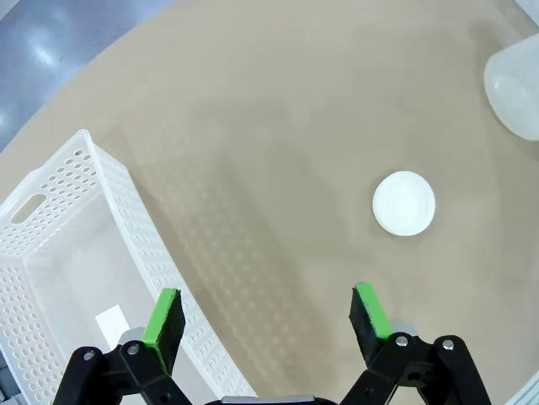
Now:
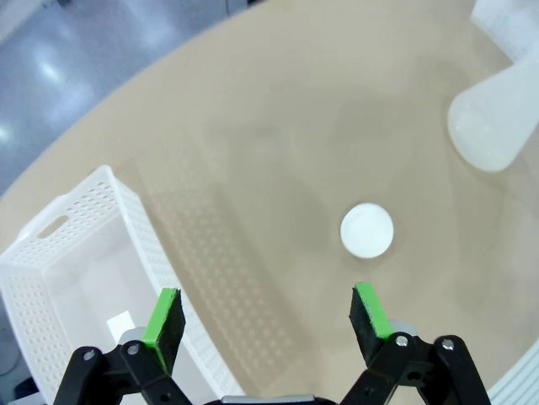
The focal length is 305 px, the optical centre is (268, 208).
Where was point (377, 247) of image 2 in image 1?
[416, 223]
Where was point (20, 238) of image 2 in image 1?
out of view
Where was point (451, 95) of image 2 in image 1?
[485, 55]
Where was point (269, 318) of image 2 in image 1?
[287, 311]
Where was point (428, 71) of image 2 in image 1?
[458, 27]
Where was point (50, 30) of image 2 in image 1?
[43, 11]
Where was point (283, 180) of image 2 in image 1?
[301, 144]
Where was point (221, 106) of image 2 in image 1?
[225, 59]
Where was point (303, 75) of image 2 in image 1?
[320, 24]
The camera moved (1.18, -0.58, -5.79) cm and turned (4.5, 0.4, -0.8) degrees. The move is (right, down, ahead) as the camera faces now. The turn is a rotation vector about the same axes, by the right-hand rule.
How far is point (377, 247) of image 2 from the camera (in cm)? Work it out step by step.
In image 1: (416, 223)
Lens distortion: too large to triangulate
Estimated depth ≈ 29.2 cm
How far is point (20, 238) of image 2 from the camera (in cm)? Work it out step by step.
In image 1: out of view, so can't triangulate
Estimated depth ≈ 26.1 cm
